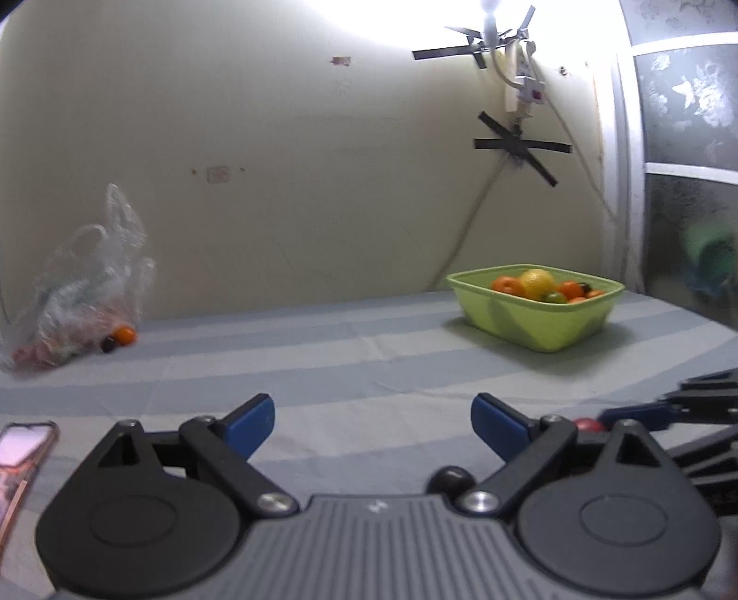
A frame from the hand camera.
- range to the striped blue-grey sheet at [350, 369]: 0.300 meters.
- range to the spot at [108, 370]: 0.307 meters.
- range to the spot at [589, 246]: 0.635 meters.
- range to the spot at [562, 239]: 0.614 meters.
